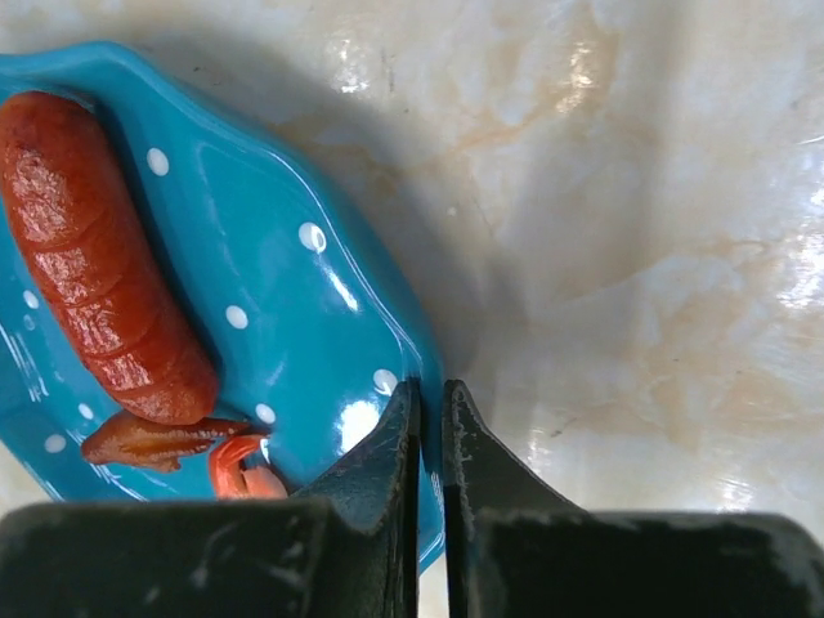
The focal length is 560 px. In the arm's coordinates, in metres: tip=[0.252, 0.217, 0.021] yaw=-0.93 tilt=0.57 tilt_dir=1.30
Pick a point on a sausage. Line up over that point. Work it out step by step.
Sausage: pixel (76, 231)
Spot straight below the gripper: (448, 373)
Offset right in the image: about -0.087 m
Offset up in the image: about 0.041 m
Image right, in the arm's axes = (cos(yaw), sin(yaw)) = (cos(-0.93), sin(-0.93)) = (0.598, -0.802)
Image up, in the arm's axes = (-sin(yaw), cos(yaw)) = (0.802, 0.598)
Move = offset right * image right + offset up * image up = -0.087 * (0.598, -0.802) + 0.041 * (0.802, 0.598) = (-0.019, 0.094) m
Goal = tip + move = (0.252, 0.217) + (-0.019, 0.094) = (0.233, 0.311) m
Length of the move = sqrt((-0.019)^2 + 0.094^2) = 0.096 m
Lined up to begin with (within 0.02 m)? 0.096 >= 0.02, so no
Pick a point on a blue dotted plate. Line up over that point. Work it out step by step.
Blue dotted plate: pixel (289, 286)
Spot straight below the gripper: (448, 373)
Offset right in the image: about -0.041 m
Offset up in the image: about 0.025 m
Image right, in the arm's axes = (cos(yaw), sin(yaw)) = (cos(-0.93), sin(-0.93)) = (0.598, -0.802)
Image up, in the arm's axes = (-sin(yaw), cos(yaw)) = (0.802, 0.598)
Move = offset right * image right + offset up * image up = -0.041 * (0.598, -0.802) + 0.025 * (0.802, 0.598) = (-0.004, 0.048) m
Goal = tip + move = (0.252, 0.217) + (-0.004, 0.048) = (0.248, 0.265) m
Length of the move = sqrt((-0.004)^2 + 0.048^2) = 0.048 m
Lined up to begin with (within 0.02 m)? 0.048 >= 0.02, so no
